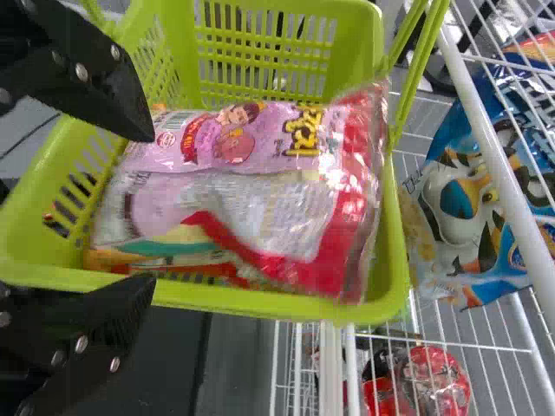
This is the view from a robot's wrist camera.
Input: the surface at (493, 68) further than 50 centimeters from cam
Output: no
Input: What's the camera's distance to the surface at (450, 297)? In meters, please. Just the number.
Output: 0.448
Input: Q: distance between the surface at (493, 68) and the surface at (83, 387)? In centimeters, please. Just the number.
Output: 48.0
